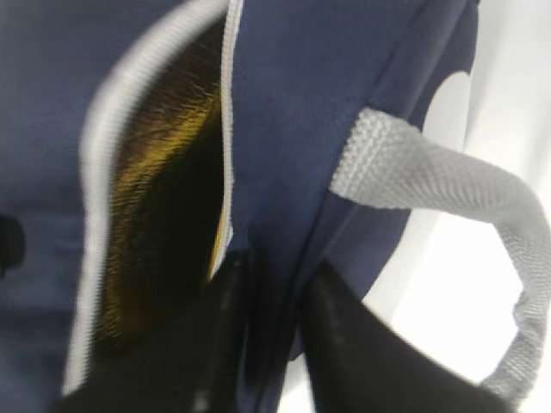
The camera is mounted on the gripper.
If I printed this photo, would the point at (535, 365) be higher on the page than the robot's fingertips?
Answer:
no
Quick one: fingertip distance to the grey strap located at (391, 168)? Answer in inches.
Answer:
2in
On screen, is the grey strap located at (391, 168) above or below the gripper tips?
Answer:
above
